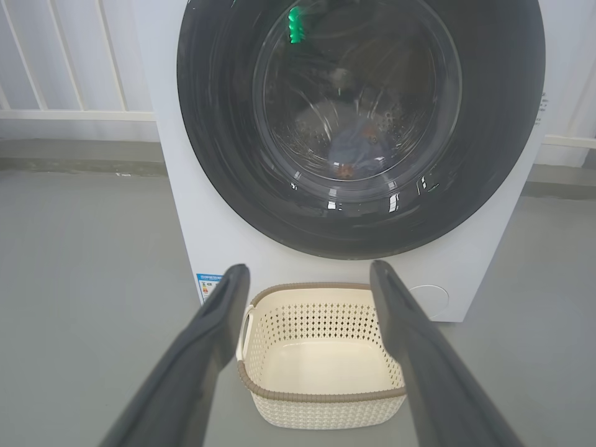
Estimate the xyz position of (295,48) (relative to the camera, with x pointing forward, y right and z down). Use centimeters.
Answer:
(41.2, -0.2, -24.1)

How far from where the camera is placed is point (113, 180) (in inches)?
46.80

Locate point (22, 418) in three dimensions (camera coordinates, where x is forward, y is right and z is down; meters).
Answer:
(0.504, -0.448, 0.318)

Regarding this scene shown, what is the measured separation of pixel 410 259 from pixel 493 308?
31.0cm

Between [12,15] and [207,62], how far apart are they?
1083mm

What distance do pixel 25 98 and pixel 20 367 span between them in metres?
1.01

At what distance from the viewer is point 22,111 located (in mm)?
1129

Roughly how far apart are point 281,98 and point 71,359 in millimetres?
614

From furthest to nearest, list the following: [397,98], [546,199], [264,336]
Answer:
[546,199] > [264,336] > [397,98]

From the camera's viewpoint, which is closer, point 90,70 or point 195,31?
point 195,31

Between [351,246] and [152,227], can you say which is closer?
[351,246]

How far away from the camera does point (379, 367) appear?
1.867 feet

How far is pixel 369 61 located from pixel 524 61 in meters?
0.19

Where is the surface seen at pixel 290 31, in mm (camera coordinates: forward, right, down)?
(391, -9, -251)

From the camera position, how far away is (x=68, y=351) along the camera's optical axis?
60.7 cm

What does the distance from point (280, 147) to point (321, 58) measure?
0.14m

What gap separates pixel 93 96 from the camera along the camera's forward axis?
1.09 metres

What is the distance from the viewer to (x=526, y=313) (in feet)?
2.16

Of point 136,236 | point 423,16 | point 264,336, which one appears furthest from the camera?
point 136,236

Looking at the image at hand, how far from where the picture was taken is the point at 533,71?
13.24 inches

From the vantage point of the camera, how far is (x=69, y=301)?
2.320 ft

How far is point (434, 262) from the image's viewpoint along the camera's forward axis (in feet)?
1.78

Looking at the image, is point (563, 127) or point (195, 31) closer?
point (195, 31)
